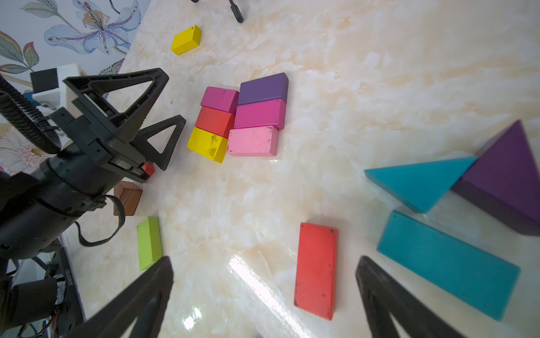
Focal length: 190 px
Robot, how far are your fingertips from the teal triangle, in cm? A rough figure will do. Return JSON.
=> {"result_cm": 11}
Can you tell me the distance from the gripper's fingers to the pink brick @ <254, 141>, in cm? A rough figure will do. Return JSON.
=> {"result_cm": 14}
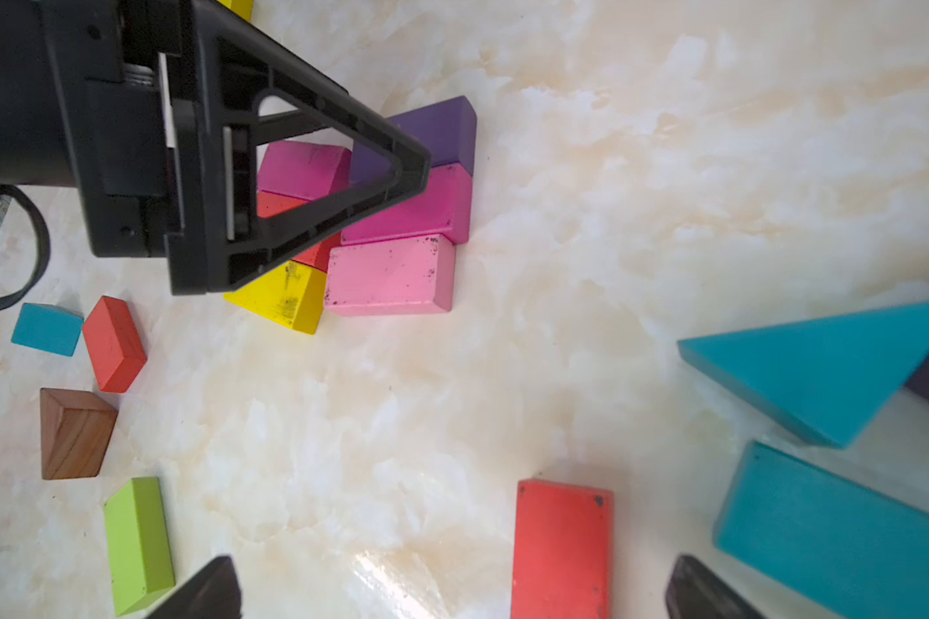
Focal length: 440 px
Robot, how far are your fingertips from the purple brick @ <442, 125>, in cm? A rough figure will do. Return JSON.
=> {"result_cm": 17}
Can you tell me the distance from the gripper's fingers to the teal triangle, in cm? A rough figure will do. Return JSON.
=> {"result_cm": 10}
